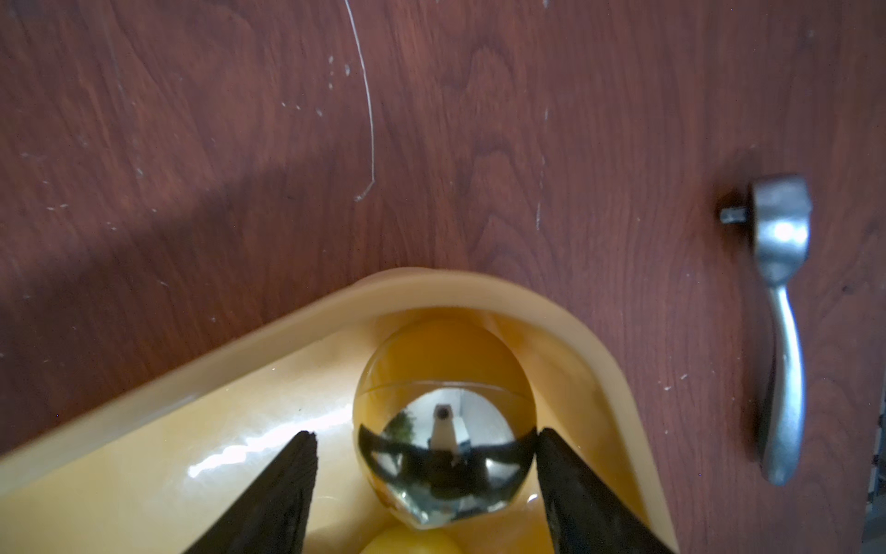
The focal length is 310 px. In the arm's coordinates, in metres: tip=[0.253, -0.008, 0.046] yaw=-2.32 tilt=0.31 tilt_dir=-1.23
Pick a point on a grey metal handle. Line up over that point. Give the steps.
Grey metal handle: pixel (781, 311)
Spot straight below the gripper: (430, 449)
Offset right in the image ≈ 0.152 m
Offset up in the image ≈ 0.029 m
Image right, in the arm's axes = (cos(yaw), sin(yaw)) = (cos(-2.32), sin(-2.32)) = (-0.681, -0.732)
Image up, in the arm's axes = (-sin(yaw), cos(yaw)) = (0.732, -0.681)
Move = offset right * image right + offset up * image up = 0.152 * (-0.681, -0.732) + 0.029 * (0.732, -0.681) = (-0.082, -0.131) m
Target = tip + move = (0.253, -0.008) + (-0.082, -0.131) = (0.171, -0.139) m
Distance to move = sqrt((-0.082)^2 + (-0.131)^2) = 0.155 m
Lined up before moving (within 0.02 m)? 0.155 >= 0.02, so no
